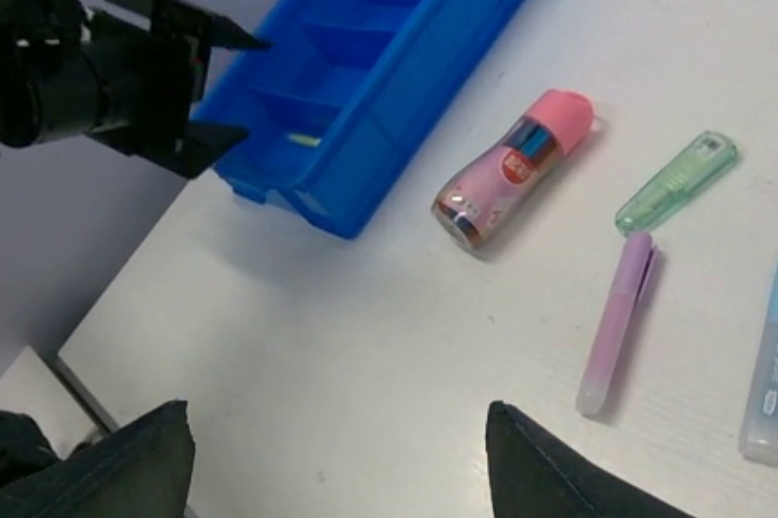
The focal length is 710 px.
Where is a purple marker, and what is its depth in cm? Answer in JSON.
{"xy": [639, 253], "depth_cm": 42.4}
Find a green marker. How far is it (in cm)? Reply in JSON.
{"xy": [712, 152], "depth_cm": 43.7}
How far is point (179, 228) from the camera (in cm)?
73.7
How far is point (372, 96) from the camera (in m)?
0.541
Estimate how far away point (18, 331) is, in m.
0.758
